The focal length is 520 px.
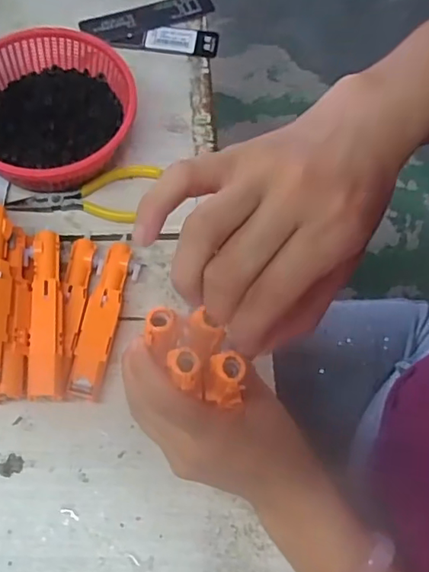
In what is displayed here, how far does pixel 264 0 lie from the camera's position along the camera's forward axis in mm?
1520

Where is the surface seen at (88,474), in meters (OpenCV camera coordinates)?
(-0.088, 0.130, 0.336)

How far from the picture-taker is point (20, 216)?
0.391 meters

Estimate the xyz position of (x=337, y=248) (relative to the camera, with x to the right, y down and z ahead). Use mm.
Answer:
(43, -13, 215)

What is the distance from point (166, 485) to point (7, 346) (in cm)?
14.2

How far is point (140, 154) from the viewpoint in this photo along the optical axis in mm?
428

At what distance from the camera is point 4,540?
1.011ft

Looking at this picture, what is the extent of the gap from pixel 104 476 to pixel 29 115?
290 mm

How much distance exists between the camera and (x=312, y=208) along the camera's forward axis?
8.38 inches

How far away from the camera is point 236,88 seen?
4.589 ft

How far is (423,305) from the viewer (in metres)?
0.561

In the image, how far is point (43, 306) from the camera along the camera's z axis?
340 mm

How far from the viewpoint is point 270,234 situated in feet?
0.695

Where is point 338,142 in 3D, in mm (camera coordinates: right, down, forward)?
(47, -59, 237)
